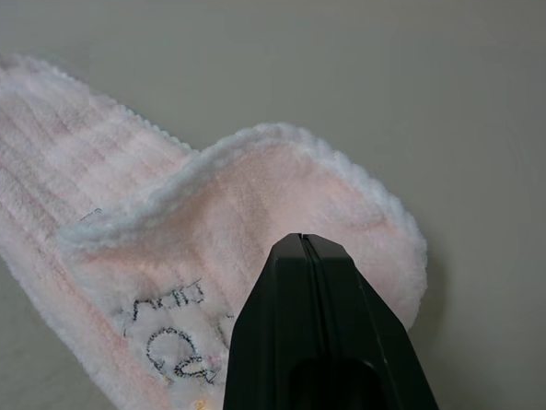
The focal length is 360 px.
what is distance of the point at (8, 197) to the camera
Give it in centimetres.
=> 15.3 cm.
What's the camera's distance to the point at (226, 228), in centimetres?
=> About 11.9 cm.
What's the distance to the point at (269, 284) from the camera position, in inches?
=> That's 2.7 in.
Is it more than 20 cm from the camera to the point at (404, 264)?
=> No.
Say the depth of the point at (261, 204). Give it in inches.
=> That's 4.8 in.
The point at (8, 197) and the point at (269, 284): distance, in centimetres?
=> It's about 14.2 cm.
